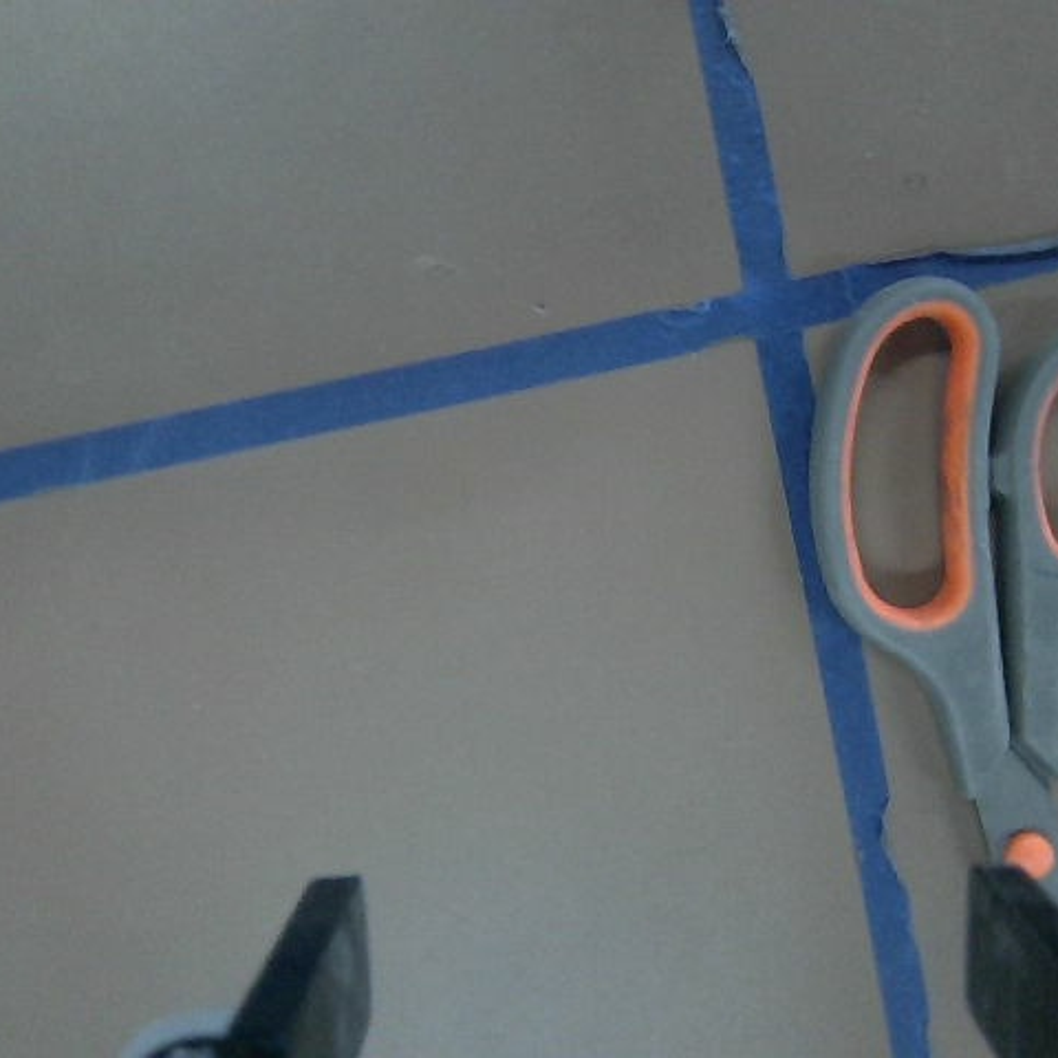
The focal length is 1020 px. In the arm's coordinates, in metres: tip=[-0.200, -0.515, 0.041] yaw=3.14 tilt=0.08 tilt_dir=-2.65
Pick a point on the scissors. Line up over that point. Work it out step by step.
Scissors: pixel (992, 649)
Going straight down, the gripper lands at: (624, 789)
Gap right in the image ~ 0.072 m
Gap up in the image ~ 0.030 m
Image right, in the arm's axes = (cos(yaw), sin(yaw)) = (cos(3.14), sin(3.14)) = (-1.000, 0.002)
Image up, in the arm's axes = (-sin(yaw), cos(yaw)) = (-0.002, -1.000)
Move = gap right * image right + gap up * image up = 0.072 * (-1.000, 0.002) + 0.030 * (-0.002, -1.000) = (-0.072, -0.030) m
Target = tip + move = (-0.200, -0.515) + (-0.072, -0.030) = (-0.272, -0.545) m
Distance to move = sqrt((-0.072)**2 + (-0.030)**2) = 0.078 m
Lined up before the move (within 0.02 m)? 0.078 >= 0.02, so no
